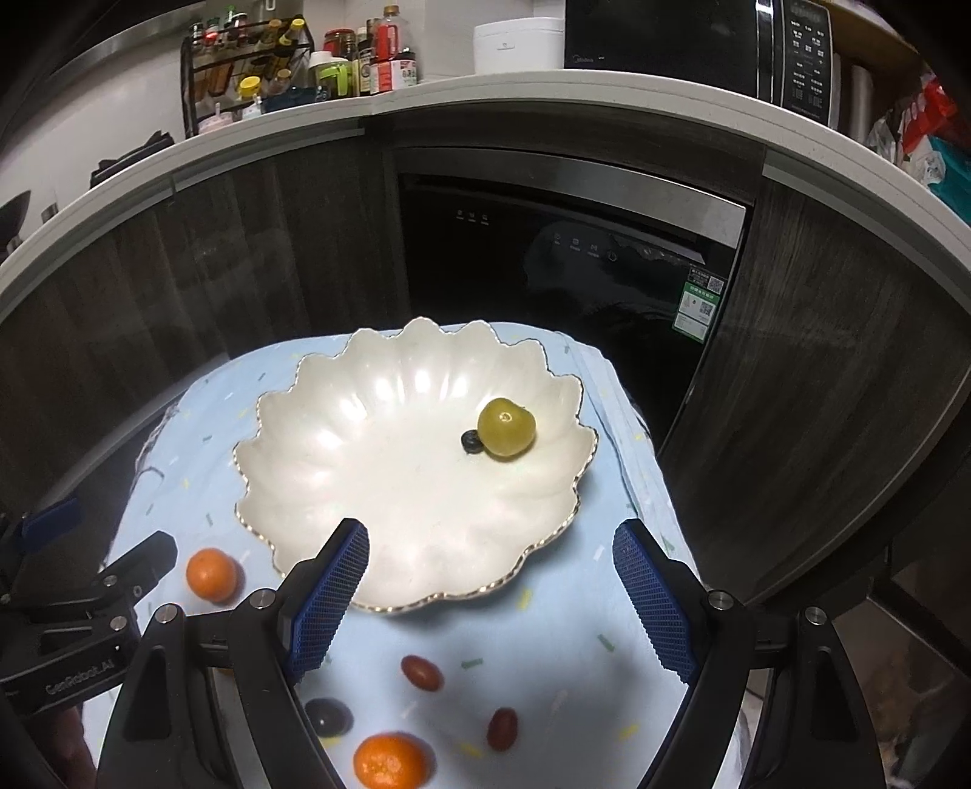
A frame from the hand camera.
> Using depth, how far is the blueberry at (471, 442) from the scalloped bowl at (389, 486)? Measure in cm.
As the crow flies, the blueberry at (471, 442) to the scalloped bowl at (389, 486) is 8.0 cm.
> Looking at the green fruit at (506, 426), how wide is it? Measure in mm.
Measured across, the green fruit at (506, 426) comes to 48 mm.
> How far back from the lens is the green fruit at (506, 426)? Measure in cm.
Looking through the camera, the green fruit at (506, 426) is about 29.7 cm away.
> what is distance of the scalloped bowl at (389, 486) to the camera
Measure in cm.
The camera sees the scalloped bowl at (389, 486) at a depth of 30.7 cm.
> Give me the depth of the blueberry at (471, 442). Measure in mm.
The blueberry at (471, 442) is at a depth of 322 mm.
